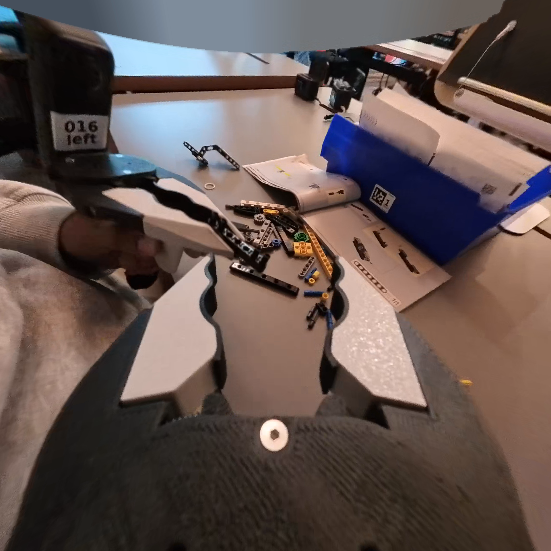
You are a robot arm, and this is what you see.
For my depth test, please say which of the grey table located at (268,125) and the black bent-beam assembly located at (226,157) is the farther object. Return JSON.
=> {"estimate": "grey table"}
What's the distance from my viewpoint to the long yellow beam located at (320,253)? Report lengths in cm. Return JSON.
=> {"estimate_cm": 30.6}
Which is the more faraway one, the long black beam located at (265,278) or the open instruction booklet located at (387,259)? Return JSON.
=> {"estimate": "open instruction booklet"}
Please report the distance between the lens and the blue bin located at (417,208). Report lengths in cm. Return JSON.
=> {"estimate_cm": 32.2}
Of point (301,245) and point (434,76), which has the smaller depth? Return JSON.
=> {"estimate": "point (301,245)"}
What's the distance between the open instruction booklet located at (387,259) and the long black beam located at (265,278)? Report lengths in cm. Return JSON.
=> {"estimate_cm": 17.5}
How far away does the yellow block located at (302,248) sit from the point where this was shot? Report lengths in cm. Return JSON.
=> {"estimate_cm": 31.2}
